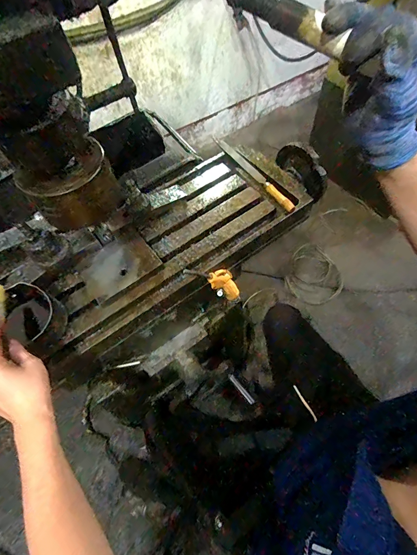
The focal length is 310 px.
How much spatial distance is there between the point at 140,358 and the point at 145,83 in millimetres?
1530

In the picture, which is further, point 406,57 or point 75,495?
point 75,495

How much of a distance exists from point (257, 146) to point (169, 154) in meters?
1.896

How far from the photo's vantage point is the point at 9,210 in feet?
2.152

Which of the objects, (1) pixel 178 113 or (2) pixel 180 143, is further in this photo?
(1) pixel 178 113

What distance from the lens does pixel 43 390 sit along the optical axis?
1.264 ft

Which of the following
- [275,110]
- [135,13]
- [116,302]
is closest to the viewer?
[116,302]

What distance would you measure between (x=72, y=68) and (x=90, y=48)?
1233mm

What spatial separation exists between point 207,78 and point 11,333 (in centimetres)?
176.4

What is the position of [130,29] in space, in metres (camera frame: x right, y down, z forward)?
(-0.344, -1.103, 1.399)

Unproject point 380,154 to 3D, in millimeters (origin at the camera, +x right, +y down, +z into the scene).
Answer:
(168, -120, 297)

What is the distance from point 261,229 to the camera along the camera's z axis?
0.601 metres

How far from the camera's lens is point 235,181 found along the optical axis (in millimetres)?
666

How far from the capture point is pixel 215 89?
6.026ft

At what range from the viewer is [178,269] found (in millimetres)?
568

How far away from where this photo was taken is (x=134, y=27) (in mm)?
1395

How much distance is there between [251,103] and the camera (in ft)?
6.679

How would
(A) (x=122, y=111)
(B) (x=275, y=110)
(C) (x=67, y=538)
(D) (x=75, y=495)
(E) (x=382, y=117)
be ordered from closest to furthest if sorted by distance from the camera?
(E) (x=382, y=117) → (C) (x=67, y=538) → (D) (x=75, y=495) → (A) (x=122, y=111) → (B) (x=275, y=110)

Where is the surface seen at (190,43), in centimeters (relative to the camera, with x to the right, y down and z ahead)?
(-8.8, -116.6, 155.4)

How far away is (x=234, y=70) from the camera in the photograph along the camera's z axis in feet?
5.911

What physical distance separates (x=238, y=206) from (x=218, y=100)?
5.224ft

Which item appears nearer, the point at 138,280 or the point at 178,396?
the point at 138,280

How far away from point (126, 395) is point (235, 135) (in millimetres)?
2005
